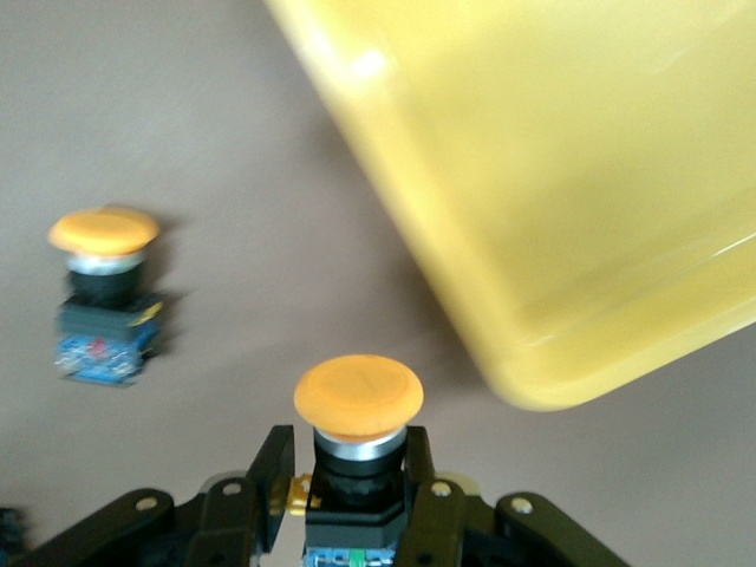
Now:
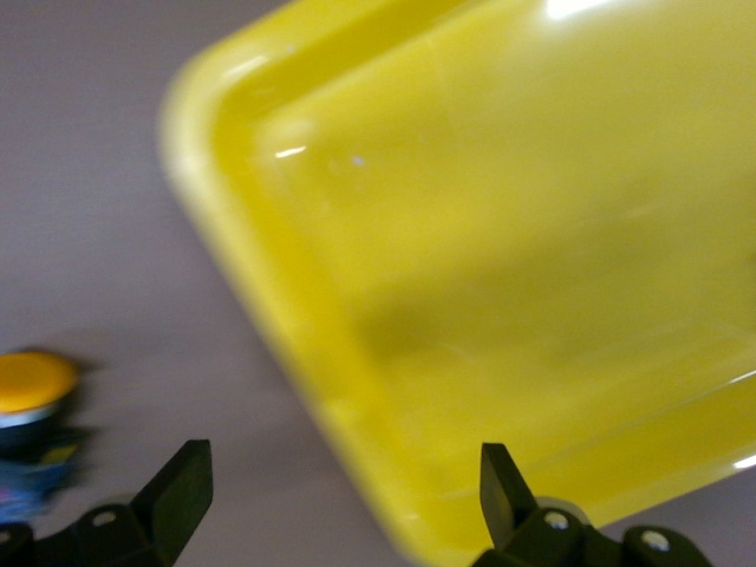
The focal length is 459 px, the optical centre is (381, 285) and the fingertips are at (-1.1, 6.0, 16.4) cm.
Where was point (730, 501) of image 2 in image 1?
out of view
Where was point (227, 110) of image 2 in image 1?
out of view
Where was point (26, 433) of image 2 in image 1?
[120, 285]
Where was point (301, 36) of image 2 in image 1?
out of view
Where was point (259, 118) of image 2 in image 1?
out of view
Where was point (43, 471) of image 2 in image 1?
[139, 327]
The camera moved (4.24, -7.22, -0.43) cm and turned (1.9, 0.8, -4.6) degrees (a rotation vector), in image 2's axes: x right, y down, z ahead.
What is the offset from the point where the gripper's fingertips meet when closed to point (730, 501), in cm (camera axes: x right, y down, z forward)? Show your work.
Match in image 1: out of view, so can't triangulate
Depth by eye ≈ 26.2 cm
Right of the camera ≈ 20.2 cm
Down from the camera ≈ 12.5 cm
Offset = (right, down, depth) - fingertips = (20.2, 12.5, 26.2) - (-1.1, 6.0, 16.4) = (21.3, 6.5, 9.8) cm
Between the fingers? no
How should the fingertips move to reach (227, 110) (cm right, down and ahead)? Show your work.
Match in image 1: out of view, so can't triangulate
Depth by eye ≈ 17.7 cm
Right of the camera = (x - centre x) * depth / focal length = (227 - 381) * 17.7 / 459 = -5.9 cm
Down from the camera = (y - centre y) * depth / focal length = (110 - 285) * 17.7 / 459 = -6.7 cm
Offset = (right, down, depth) - fingertips = (-5.9, -6.7, 17.7) - (-1.1, 6.0, 16.4) = (-4.8, -12.7, 1.3) cm
Between the fingers? no
